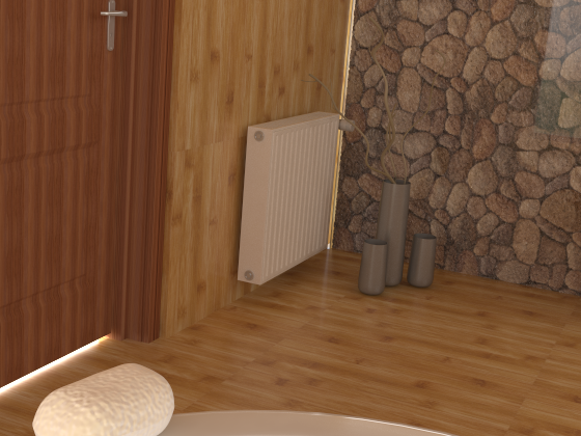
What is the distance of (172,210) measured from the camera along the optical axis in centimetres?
306

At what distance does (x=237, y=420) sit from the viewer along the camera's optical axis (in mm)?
1081

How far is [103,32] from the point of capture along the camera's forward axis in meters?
2.80

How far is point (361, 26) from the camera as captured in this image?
4.22 m

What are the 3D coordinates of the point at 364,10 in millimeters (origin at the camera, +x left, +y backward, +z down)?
(-333, -4204, -937)

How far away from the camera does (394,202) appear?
3.87m

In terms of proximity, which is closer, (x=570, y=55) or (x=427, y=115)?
(x=570, y=55)

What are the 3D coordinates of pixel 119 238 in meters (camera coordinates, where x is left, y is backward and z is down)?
(0.57, -3.04, 0.07)

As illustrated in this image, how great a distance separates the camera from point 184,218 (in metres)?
3.14

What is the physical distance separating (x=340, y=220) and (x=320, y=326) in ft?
3.59

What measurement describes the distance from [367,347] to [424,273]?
0.80 m

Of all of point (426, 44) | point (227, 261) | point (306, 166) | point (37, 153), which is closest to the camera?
point (37, 153)

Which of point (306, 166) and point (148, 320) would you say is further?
point (306, 166)

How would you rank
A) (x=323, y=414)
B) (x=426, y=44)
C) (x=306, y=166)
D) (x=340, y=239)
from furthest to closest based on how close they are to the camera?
1. (x=340, y=239)
2. (x=426, y=44)
3. (x=306, y=166)
4. (x=323, y=414)

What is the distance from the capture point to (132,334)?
3131mm

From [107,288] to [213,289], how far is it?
1.65ft

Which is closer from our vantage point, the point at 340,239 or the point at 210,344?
the point at 210,344

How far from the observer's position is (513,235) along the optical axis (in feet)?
13.5

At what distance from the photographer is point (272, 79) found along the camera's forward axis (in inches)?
142

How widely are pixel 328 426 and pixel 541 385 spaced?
2142 millimetres

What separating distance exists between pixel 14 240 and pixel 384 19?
2.22 metres

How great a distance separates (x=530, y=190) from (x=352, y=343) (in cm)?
125

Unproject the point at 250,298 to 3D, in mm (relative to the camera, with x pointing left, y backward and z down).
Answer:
(160, -3670, 321)
